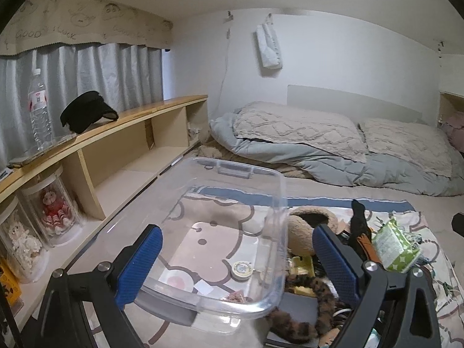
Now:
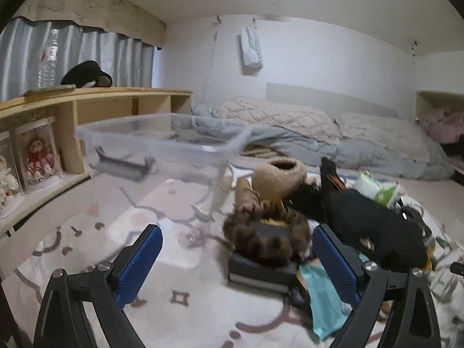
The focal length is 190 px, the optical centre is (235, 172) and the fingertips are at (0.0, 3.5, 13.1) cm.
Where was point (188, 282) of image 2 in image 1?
out of view
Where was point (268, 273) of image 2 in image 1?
[297, 346]
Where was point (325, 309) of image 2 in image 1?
out of view
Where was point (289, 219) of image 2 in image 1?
[318, 292]
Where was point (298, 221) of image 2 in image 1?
[325, 299]
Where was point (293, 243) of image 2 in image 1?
[319, 327]
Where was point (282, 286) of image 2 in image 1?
out of view
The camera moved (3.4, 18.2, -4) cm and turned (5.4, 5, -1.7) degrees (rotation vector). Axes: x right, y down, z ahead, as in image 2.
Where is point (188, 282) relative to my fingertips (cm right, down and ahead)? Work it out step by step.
In image 1: out of view, so can't triangulate
Depth ~ 24.0 cm
Right of the camera ~ -6.9 cm
Down from the camera ~ 16.0 cm
Offset = (right, down, depth) - fingertips = (-6.9, 16.0, 24.0) - (0.0, 3.5, 13.1) = (-6.9, 12.5, 10.9) cm
Between the fingers? no
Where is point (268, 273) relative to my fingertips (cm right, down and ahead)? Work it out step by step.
In image 1: (297, 346)
Lens distortion: too large to triangulate
Depth ~ 22.5 cm
Right of the camera ~ 4.4 cm
Down from the camera ~ 13.4 cm
Offset = (right, down, depth) - fingertips = (4.4, 13.4, 22.5) - (0.0, 3.5, 13.1) = (4.4, 9.9, 9.4) cm
Between the fingers? no
